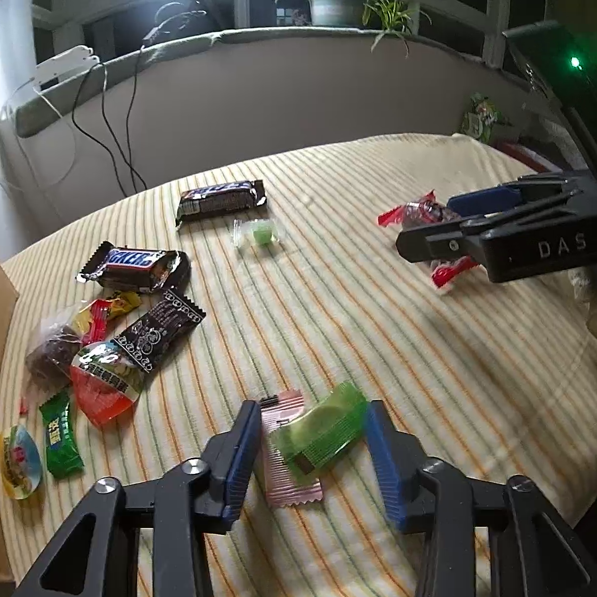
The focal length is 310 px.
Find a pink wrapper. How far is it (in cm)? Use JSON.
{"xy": [282, 491], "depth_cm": 10.5}
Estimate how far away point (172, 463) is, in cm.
11.2
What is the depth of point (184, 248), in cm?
20.4
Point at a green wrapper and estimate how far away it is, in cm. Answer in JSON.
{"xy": [307, 442], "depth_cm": 11.4}
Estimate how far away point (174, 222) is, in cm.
22.8
